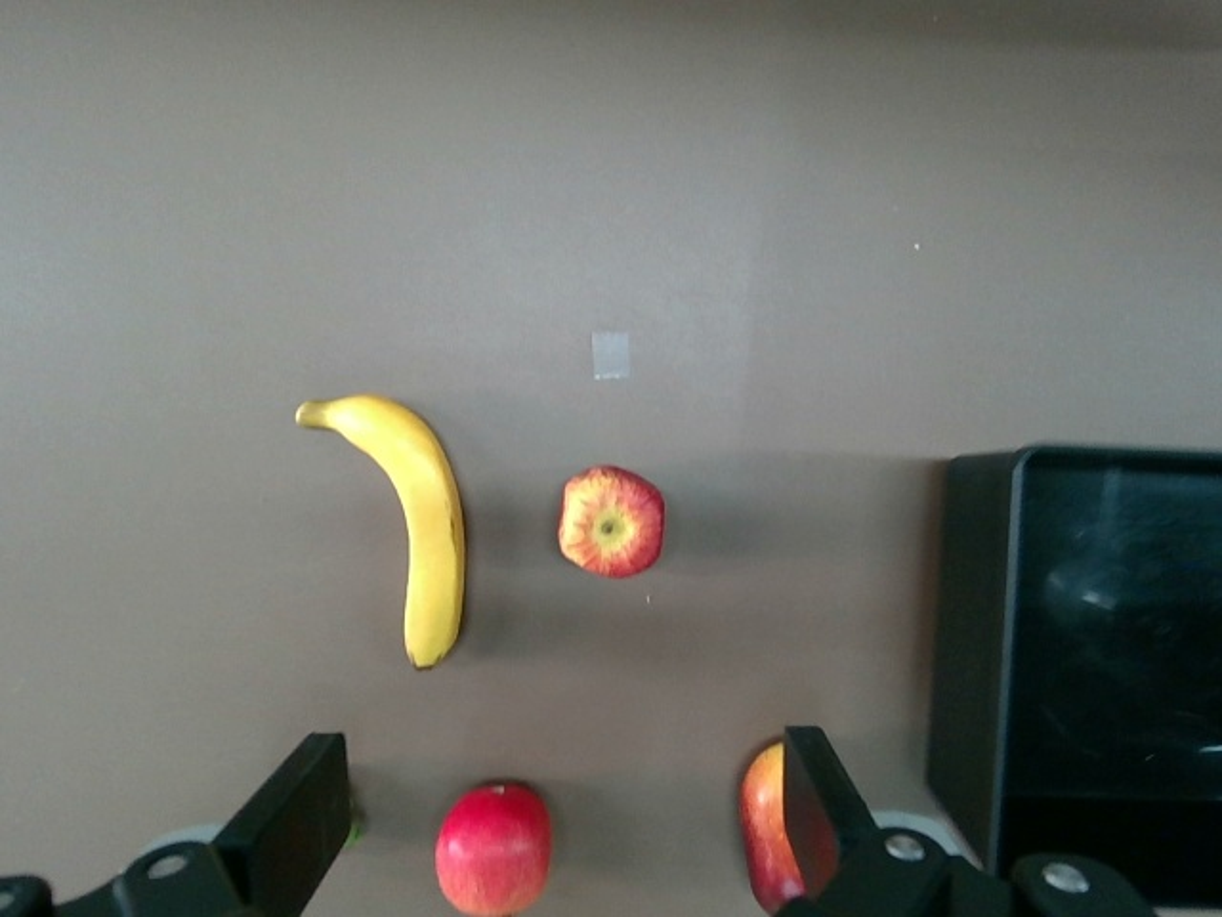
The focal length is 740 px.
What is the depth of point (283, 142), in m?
0.473
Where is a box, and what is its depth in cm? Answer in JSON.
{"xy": [1075, 707], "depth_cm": 52.2}
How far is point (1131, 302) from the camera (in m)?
0.494
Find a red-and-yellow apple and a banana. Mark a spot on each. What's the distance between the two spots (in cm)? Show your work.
Red-and-yellow apple: pixel (774, 874), depth ≈ 47.8 cm
Banana: pixel (388, 430), depth ≈ 46.5 cm
Difference in the image plane ≈ 37.8 cm
Depth difference = 47.8 - 46.5 = 1.3 cm
Straight-line distance = sqrt(difference in the image plane^2 + depth difference^2) = sqrt(37.8^2 + 1.3^2) = 37.8 cm
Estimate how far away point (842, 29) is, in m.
0.472
